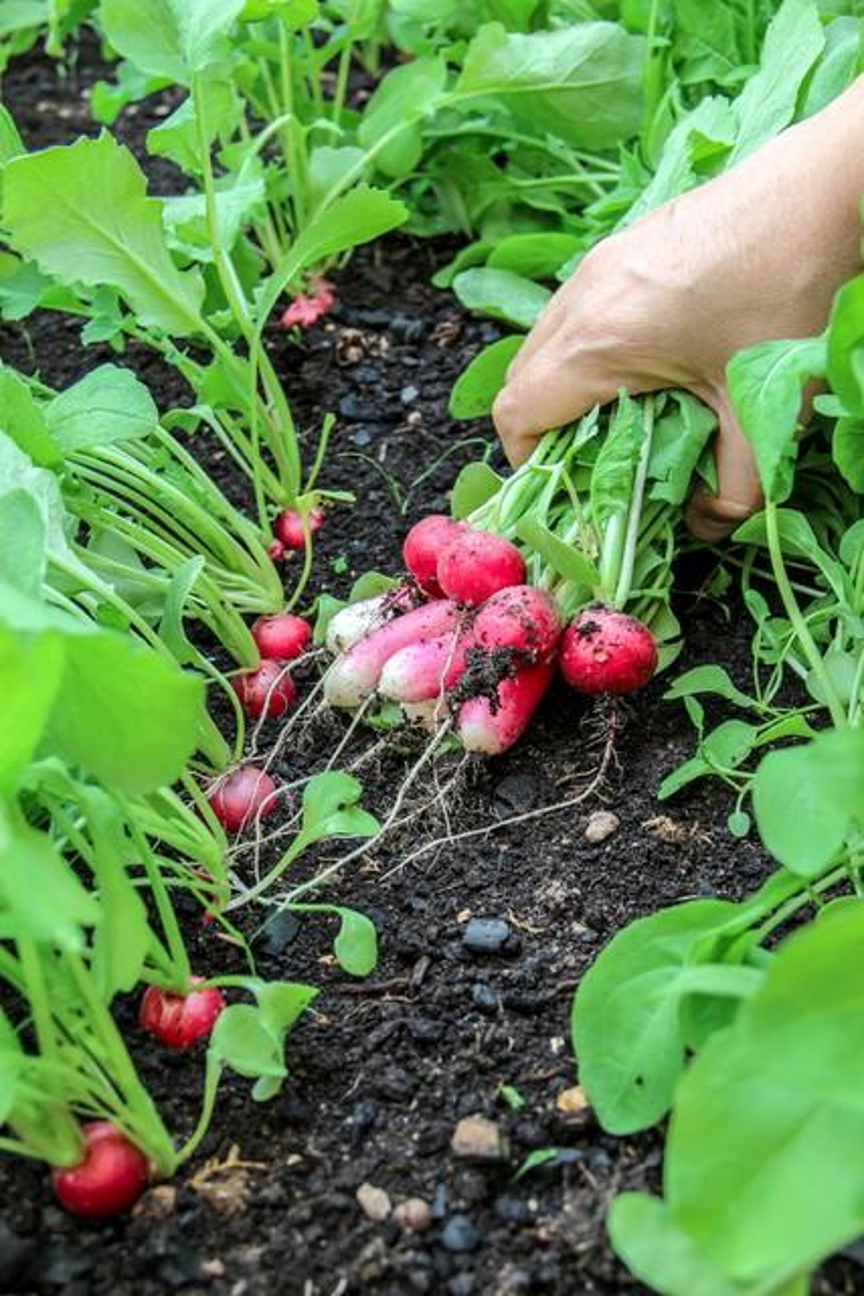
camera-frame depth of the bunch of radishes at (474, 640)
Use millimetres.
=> 800 millimetres.
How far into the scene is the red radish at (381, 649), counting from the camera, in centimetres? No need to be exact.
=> 82 centimetres.
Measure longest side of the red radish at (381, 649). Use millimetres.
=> 53 millimetres.
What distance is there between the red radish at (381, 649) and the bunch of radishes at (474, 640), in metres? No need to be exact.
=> 0.04 metres.
